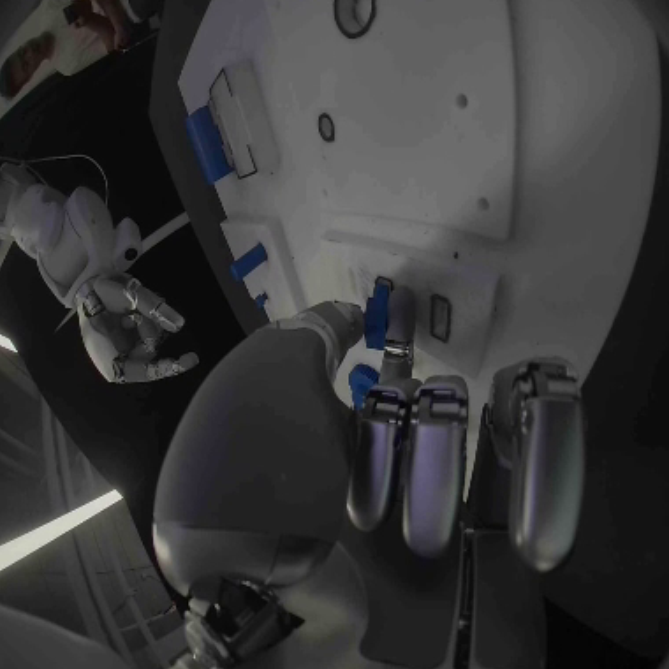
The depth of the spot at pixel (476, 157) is 0.07 metres.
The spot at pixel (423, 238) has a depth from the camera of 0.11 metres.
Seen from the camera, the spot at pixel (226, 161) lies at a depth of 0.19 metres.
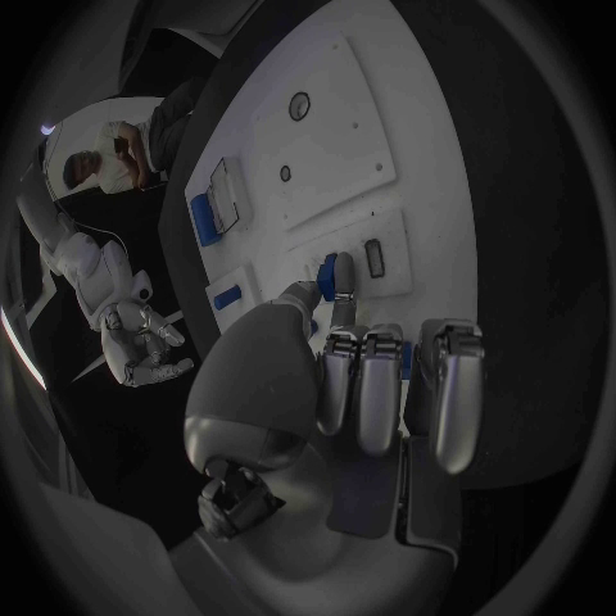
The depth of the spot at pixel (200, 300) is 0.37 metres.
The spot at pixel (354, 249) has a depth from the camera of 0.13 metres.
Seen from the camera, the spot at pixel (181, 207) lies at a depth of 0.30 metres.
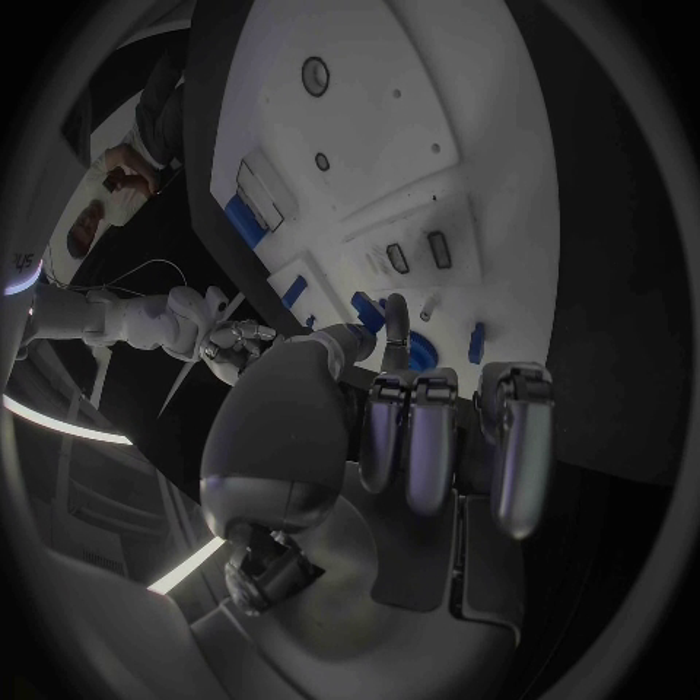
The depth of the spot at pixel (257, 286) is 0.44 metres.
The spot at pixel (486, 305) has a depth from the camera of 0.13 metres.
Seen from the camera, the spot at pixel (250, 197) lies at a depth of 0.18 metres.
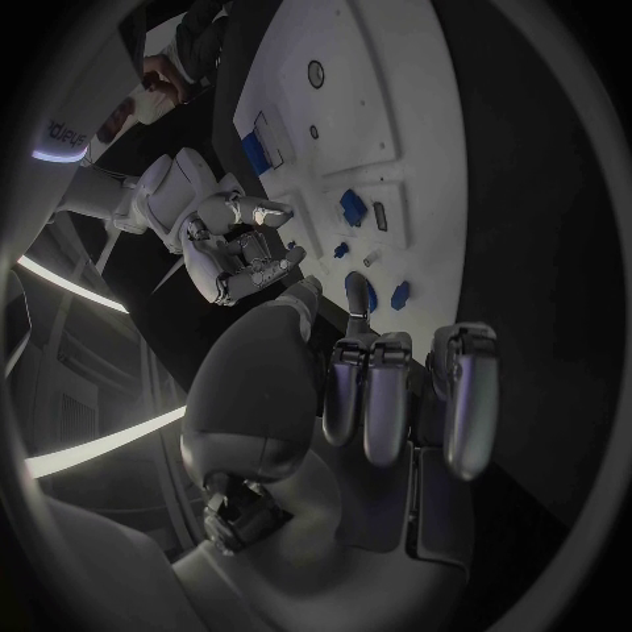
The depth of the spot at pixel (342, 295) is 0.34 metres.
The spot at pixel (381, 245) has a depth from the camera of 0.19 metres.
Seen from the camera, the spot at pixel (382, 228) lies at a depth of 0.16 metres.
